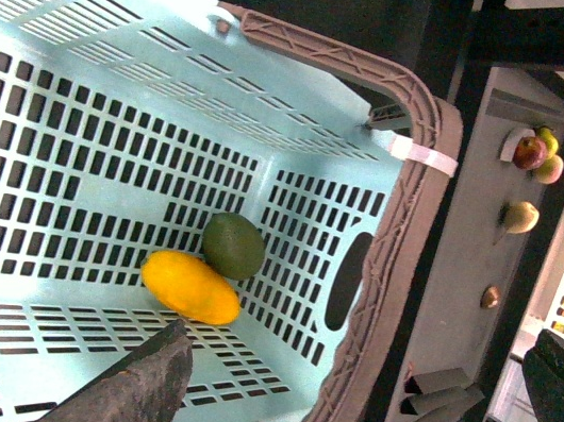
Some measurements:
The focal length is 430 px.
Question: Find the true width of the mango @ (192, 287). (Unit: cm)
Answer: ~5.6 cm

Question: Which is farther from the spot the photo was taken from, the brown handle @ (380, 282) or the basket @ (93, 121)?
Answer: the basket

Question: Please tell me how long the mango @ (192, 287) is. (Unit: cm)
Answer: ~11.2 cm

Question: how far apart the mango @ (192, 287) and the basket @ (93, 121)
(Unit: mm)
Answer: ~172 mm

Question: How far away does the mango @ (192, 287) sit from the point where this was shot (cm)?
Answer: ~42.1 cm

